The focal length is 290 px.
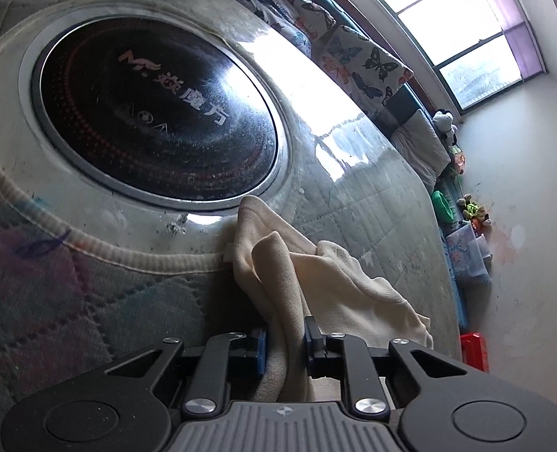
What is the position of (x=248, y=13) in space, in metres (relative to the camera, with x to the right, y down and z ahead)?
(-0.052, -0.364, 0.396)

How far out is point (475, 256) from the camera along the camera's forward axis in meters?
1.668

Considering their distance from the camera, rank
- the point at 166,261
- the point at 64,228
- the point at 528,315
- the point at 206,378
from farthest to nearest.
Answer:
1. the point at 528,315
2. the point at 166,261
3. the point at 64,228
4. the point at 206,378

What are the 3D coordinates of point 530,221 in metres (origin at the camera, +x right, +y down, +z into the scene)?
(1.917, -0.095, 1.602)

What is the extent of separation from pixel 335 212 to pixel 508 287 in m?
2.071

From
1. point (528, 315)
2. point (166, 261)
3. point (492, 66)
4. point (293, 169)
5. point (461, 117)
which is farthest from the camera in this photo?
point (461, 117)

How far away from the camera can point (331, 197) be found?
29.6 centimetres

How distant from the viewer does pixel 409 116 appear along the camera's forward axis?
194.7 cm

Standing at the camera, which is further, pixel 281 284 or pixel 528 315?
pixel 528 315

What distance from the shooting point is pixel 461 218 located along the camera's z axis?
1.960 meters

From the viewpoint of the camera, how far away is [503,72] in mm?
2031

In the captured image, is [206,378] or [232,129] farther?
[232,129]

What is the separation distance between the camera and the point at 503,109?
2.135m

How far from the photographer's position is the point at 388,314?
21.8 centimetres

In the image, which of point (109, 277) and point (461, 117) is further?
point (461, 117)

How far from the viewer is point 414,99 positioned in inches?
73.43

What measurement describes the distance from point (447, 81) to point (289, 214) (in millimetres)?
3104

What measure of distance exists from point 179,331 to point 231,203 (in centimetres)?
9.8

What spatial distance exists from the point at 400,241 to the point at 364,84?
1.666m

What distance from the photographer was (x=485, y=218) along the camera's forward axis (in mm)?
1884

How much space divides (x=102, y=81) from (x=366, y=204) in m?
0.314

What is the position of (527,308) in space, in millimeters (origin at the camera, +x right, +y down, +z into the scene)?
(1692, 511, 1373)

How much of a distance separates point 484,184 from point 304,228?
2.595 metres
